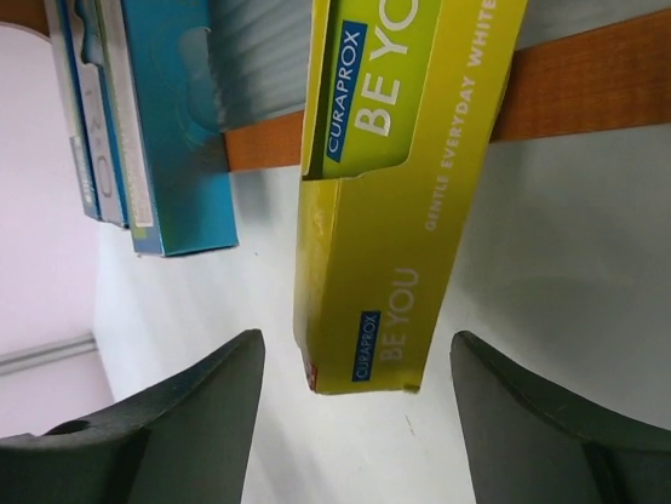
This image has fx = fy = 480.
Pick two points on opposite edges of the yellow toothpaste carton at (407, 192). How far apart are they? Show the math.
Actual size ≈ 4.3 cm
Edges: (302, 184), (471, 197)
Size in the image = √((471 - 302)² + (197 - 184)²) = 169 px
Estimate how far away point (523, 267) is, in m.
0.137
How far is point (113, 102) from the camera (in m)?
0.233
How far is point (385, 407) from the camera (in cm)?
20.6
